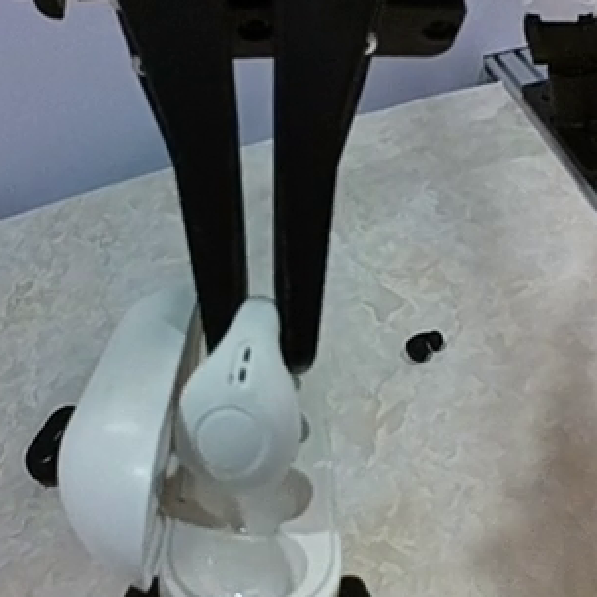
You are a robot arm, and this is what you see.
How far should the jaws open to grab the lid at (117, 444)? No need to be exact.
13 millimetres
